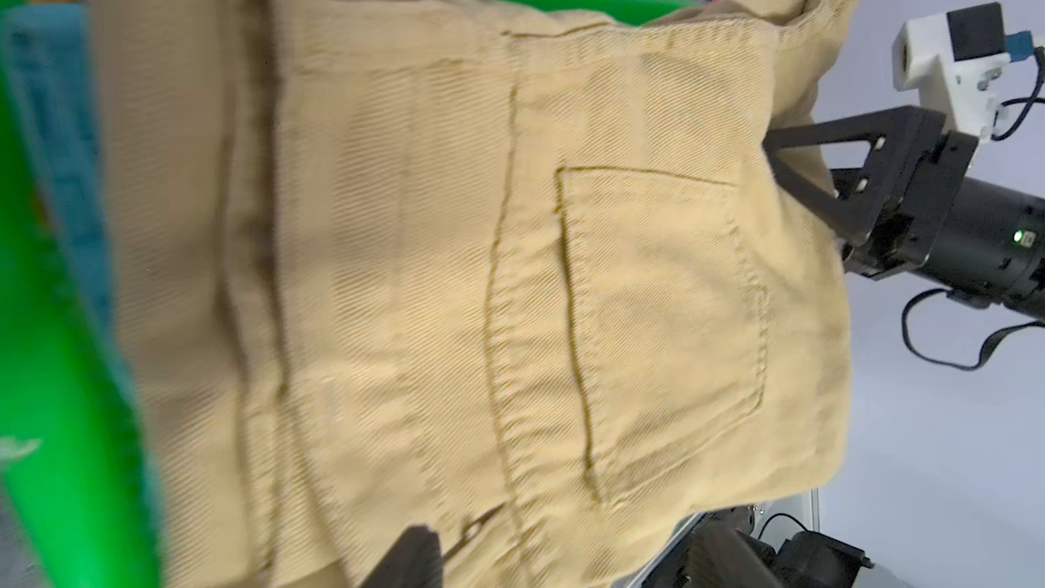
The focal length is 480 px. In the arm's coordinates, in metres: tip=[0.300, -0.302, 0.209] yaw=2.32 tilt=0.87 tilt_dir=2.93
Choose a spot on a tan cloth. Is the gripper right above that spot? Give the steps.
Tan cloth: at (537, 301)
Where the gripper would land: (399, 455)
Gap right in the image ≈ 0.051 m
Gap up in the image ≈ 0.041 m
Image right, in the arm's axes = (cos(yaw), sin(yaw)) = (cos(2.32), sin(2.32)) = (-0.681, 0.732)
Image up, in the arm's axes = (-sin(yaw), cos(yaw)) = (-0.732, -0.681)
Move = gap right · image right + gap up · image up = 0.051 · (-0.681, 0.732) + 0.041 · (-0.732, -0.681) = (-0.065, 0.009) m
Goal = tip + move = (0.300, -0.302) + (-0.065, 0.009) = (0.235, -0.293) m
Length of the move = √((-0.065)² + 0.009²) = 0.066 m
Lined up (within 0.02 m)? 0.066 ≥ 0.02, so no
